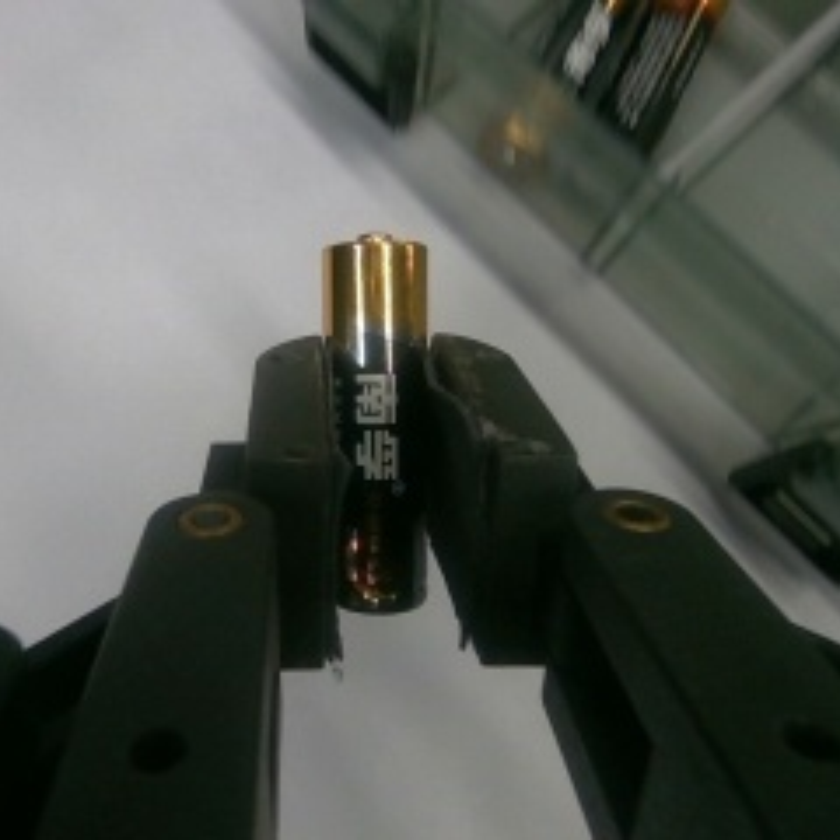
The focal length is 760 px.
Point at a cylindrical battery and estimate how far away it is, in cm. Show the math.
Position in the image: (376, 334)
Opposite edges: (374, 236), (374, 610)
Size in pixels = 610 - 236 = 374 px
Real size ≈ 4.7 cm
Depth = focal length × real size / size in pixels = 760 × 4.7 / 374 = 9.6 cm
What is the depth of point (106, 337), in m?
0.154
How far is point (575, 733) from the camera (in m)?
0.070
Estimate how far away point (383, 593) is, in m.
0.097
